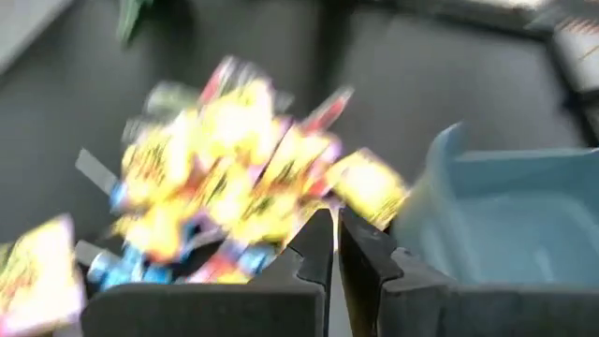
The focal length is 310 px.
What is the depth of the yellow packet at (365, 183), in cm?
30.2
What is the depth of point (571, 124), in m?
0.417
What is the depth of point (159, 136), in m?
0.278
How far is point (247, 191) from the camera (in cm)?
25.7
